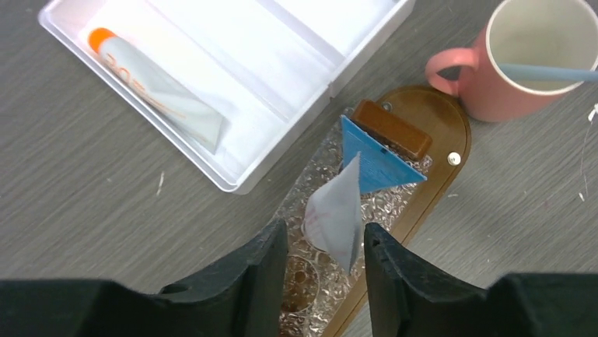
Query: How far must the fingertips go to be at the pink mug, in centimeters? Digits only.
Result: 25.8
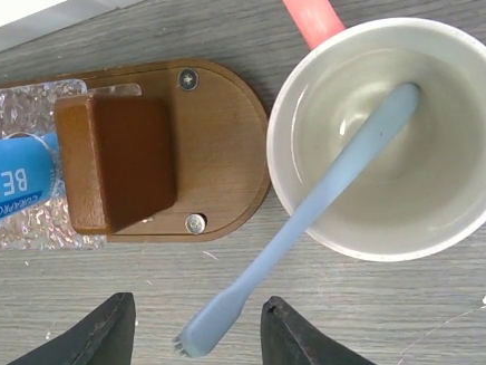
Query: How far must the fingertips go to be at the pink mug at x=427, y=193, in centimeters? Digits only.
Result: 12.2
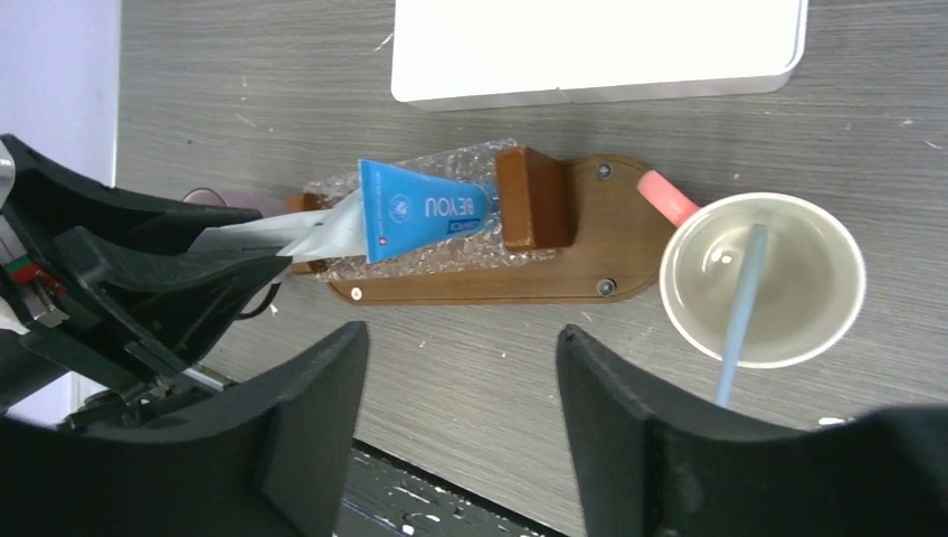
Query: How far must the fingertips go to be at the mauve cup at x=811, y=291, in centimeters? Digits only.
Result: 21.0
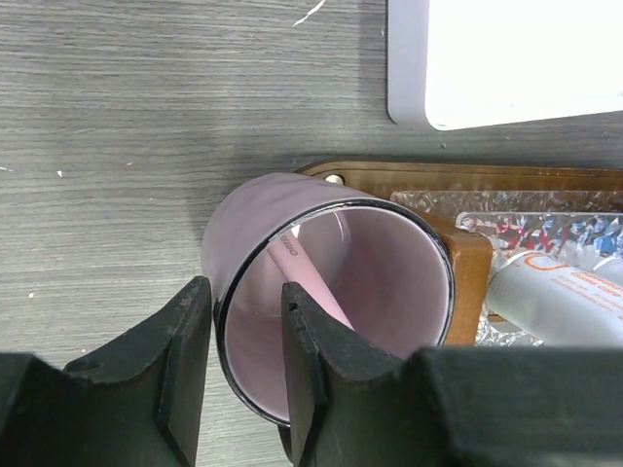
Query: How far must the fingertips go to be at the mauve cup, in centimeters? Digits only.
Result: 6.7
